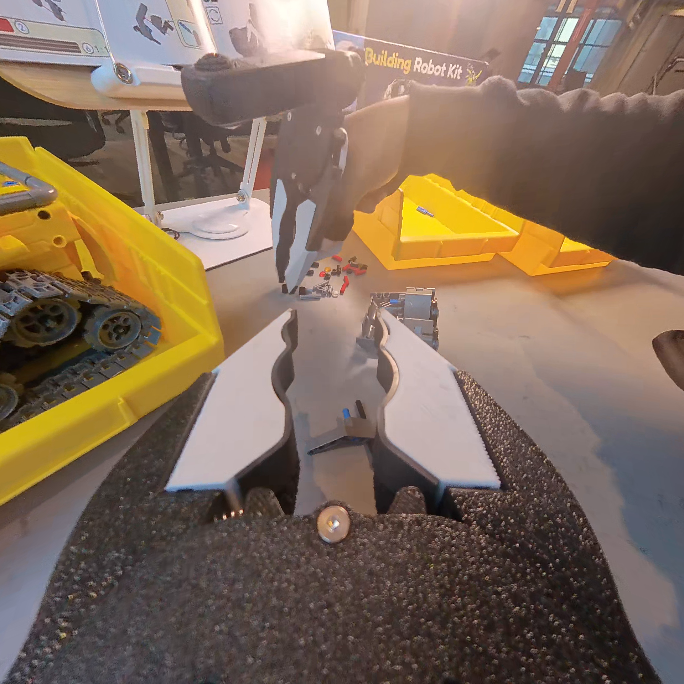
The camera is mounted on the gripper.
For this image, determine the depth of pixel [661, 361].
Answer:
Around 32.2 centimeters.
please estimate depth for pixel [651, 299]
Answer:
Looks like 43.3 centimeters.
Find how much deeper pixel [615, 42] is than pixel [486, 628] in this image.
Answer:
Close to 390.4 centimeters.
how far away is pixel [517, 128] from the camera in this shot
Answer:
Roughly 21.9 centimeters.
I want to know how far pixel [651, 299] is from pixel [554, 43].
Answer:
Estimated: 591.6 centimeters.
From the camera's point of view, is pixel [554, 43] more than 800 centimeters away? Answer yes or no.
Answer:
no
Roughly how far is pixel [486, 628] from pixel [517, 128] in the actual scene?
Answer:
Estimated: 29.4 centimeters.
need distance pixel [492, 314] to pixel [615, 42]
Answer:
That's roughly 651.4 centimeters.
